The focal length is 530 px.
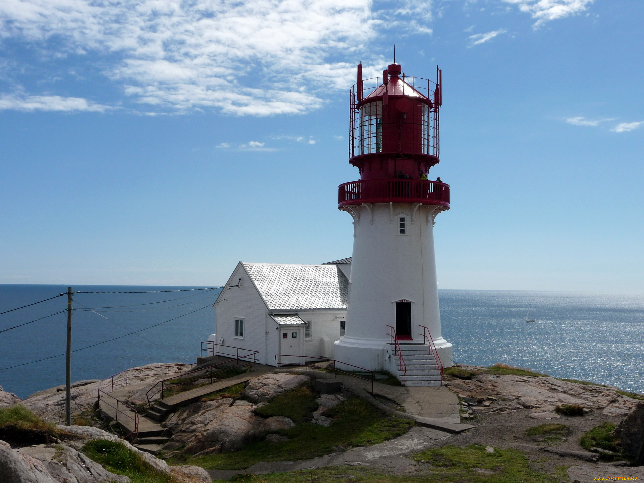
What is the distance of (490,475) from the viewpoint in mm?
12305

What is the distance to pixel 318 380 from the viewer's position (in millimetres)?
21828

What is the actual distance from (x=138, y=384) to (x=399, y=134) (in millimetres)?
18298

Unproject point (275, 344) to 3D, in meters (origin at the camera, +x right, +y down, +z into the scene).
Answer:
(-2.35, 5.26, 27.09)

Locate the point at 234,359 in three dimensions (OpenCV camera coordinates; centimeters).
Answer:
(-483, 650, 2925)

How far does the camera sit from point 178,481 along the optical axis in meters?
9.86

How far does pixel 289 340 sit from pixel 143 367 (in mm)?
12319

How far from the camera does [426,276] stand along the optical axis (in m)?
24.9

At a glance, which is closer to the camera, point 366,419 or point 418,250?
point 366,419

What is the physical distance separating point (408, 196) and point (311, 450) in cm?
1246

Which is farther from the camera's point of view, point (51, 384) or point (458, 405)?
point (51, 384)

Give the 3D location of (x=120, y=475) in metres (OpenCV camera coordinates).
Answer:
(-3.51, 4.07, 9.23)

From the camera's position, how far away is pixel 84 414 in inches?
953

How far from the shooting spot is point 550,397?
20172mm

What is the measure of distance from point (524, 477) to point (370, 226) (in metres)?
14.3

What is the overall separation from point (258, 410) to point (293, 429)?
221cm

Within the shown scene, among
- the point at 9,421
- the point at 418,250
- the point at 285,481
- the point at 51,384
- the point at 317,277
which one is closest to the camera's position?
the point at 9,421

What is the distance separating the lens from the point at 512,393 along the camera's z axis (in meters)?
21.0

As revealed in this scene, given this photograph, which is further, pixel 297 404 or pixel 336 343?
pixel 336 343

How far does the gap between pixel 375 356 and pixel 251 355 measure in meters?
7.77

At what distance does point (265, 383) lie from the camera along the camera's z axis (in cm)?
2214

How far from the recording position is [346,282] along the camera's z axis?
33.3 m

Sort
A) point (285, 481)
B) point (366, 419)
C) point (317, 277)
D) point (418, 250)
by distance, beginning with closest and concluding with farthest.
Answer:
point (285, 481)
point (366, 419)
point (418, 250)
point (317, 277)
